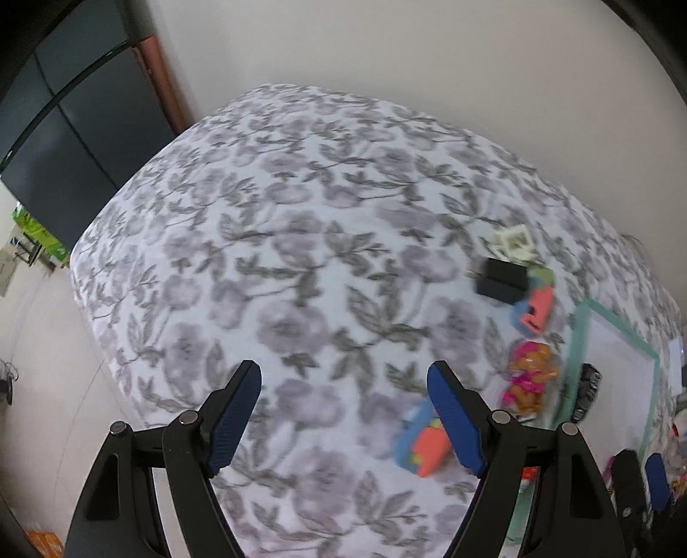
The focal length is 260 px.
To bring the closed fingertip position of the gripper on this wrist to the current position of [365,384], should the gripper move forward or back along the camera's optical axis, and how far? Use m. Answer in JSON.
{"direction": "forward", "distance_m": 0.107}

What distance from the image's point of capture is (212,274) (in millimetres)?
297

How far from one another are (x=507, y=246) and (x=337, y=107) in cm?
43.1

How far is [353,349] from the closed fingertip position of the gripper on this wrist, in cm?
12.3

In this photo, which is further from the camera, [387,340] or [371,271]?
[371,271]

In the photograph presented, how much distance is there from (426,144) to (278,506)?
0.53 m

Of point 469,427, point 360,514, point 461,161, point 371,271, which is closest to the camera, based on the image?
point 469,427

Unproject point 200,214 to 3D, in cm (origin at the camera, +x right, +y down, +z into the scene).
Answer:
(-21.3, -12.2, 34.3)

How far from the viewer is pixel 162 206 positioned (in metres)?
0.36

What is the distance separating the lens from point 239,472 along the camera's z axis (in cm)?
20.4

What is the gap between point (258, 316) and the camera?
27.1cm

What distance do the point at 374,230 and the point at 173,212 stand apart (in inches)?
12.75

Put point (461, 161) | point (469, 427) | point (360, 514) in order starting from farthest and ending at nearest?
point (461, 161) > point (360, 514) > point (469, 427)

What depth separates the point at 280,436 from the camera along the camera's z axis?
0.22 meters

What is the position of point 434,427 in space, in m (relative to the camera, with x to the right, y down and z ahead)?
(0.080, 0.115, 0.199)

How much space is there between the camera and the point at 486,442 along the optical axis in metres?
0.06

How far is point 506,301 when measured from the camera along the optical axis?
254 millimetres

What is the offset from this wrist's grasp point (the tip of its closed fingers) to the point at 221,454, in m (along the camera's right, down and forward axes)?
(-0.039, 0.017, -0.063)

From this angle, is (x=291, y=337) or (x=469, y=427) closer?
(x=469, y=427)

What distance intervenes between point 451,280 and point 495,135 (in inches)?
14.28

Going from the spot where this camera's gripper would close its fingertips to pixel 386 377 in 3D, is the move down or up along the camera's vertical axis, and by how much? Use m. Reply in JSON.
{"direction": "down", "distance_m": 0.043}

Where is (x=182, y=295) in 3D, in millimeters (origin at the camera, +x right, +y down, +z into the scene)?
(-201, 1, 288)

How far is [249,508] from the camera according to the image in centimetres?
18.6

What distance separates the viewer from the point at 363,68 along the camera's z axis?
427 mm

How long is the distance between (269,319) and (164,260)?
198 millimetres

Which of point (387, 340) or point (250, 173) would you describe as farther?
point (250, 173)
